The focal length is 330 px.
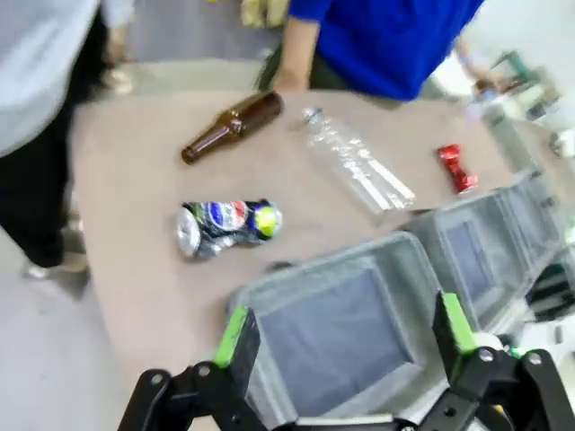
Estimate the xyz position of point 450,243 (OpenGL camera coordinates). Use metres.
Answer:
(0.333, -0.048, -0.608)

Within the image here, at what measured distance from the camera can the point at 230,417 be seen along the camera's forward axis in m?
0.078

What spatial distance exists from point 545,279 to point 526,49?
1.990 metres

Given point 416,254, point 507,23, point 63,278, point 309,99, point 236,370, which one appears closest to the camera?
point 236,370

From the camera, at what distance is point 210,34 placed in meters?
1.881

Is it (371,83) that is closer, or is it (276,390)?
(276,390)

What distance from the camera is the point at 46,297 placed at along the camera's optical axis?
3.397ft

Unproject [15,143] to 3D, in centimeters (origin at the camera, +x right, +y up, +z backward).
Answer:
(-31.5, 8.9, -27.5)

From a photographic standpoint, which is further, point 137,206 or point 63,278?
point 63,278

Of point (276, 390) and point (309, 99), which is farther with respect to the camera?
point (309, 99)

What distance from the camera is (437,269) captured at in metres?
0.478

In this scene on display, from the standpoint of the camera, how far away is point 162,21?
1770mm

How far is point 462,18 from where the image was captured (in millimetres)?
520

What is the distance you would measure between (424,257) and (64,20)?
0.570 m

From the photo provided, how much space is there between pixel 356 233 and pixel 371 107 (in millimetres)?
337

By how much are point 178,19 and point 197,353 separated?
2214 mm

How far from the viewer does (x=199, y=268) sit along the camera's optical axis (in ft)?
1.309

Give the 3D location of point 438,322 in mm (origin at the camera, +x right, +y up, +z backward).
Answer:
(68, -46, -130)

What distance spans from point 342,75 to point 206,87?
124.2cm

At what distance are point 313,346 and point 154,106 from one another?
42.7cm

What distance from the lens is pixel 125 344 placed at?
0.326 metres

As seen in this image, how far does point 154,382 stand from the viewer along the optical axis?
0.305ft

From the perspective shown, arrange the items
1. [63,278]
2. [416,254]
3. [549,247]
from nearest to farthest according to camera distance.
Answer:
[416,254] < [549,247] < [63,278]
